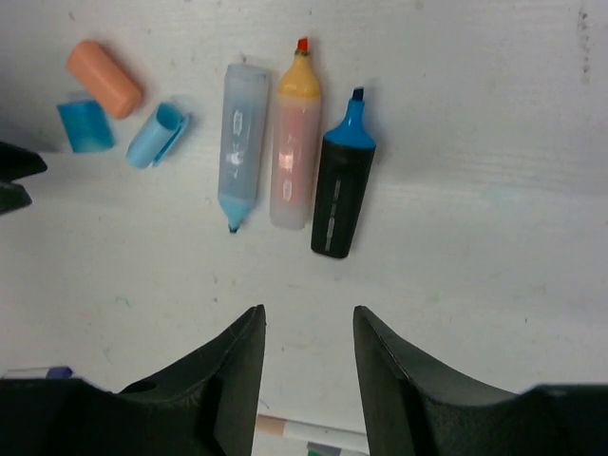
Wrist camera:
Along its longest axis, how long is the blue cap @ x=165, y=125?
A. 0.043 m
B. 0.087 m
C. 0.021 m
A. 0.043 m
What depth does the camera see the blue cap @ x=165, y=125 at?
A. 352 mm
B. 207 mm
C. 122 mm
B. 207 mm
